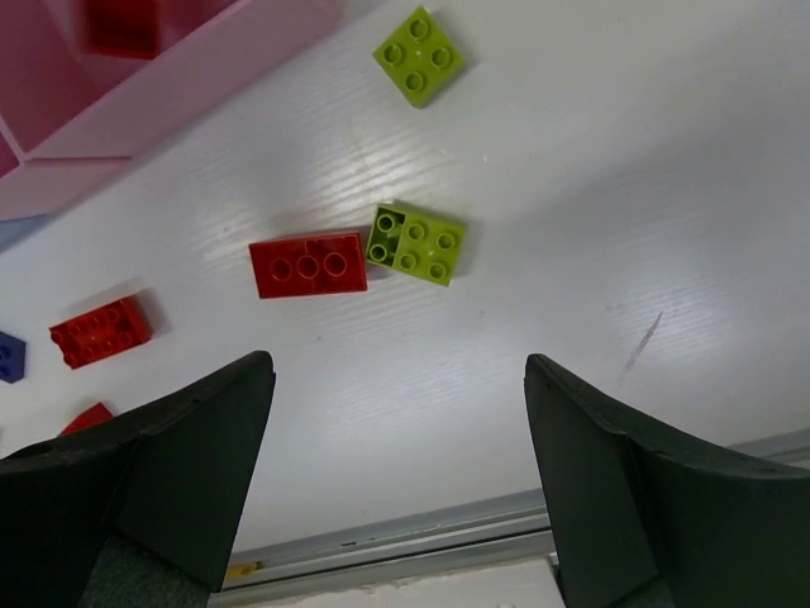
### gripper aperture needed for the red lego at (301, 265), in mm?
31 mm

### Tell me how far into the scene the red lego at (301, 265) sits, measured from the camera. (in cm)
27.2 cm

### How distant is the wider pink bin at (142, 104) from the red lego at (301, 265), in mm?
106 mm

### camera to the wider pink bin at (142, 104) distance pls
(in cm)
22.8 cm

